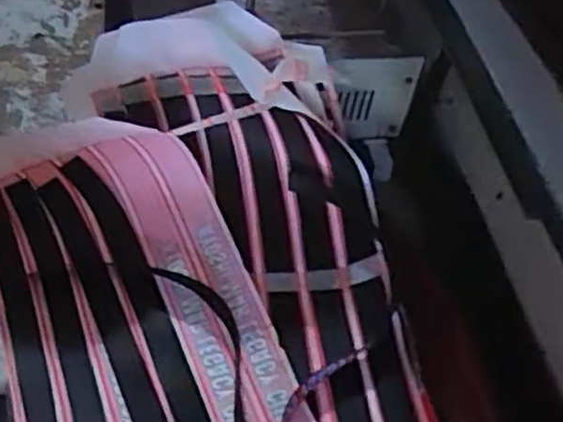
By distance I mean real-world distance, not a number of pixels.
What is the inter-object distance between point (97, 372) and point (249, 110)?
23.2 cm

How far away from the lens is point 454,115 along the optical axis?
0.751 meters

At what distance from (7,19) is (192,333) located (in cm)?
182.5

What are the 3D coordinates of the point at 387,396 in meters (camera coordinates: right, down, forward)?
(0.075, 0.136, 0.577)

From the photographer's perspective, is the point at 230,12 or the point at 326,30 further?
the point at 326,30

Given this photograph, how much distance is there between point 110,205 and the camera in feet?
2.031

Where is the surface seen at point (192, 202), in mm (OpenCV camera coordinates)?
(-78, -8, 630)

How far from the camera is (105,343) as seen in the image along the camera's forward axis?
22.28 inches

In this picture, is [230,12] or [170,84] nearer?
[230,12]

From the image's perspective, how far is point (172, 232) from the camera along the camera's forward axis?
2.050ft

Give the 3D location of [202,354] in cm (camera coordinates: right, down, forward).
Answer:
(-6.4, 11.0, 57.3)

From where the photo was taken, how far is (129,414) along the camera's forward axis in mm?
532

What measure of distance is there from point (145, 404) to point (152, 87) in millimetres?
287

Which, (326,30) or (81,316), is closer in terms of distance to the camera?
(81,316)

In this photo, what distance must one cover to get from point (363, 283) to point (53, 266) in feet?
0.862

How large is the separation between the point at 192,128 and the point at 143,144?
5.2 centimetres

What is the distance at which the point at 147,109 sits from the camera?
0.674 m

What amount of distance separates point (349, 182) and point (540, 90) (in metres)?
0.286

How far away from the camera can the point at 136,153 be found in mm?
615

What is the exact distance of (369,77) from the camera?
26.66 inches

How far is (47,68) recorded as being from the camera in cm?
190.9
